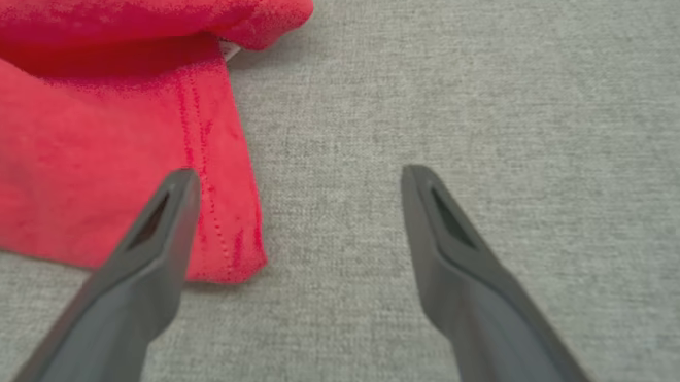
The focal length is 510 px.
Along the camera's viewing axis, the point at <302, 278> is 13 centimeters out.
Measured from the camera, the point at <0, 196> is 13 centimeters away.
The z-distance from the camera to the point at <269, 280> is 13 centimeters.
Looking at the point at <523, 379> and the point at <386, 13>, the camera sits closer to the point at <523, 379>.
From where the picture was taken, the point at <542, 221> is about 14 centimeters away.
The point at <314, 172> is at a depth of 15 centimeters.
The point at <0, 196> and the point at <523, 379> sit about 13 centimeters from each other.
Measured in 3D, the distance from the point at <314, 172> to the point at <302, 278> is 3 centimeters.
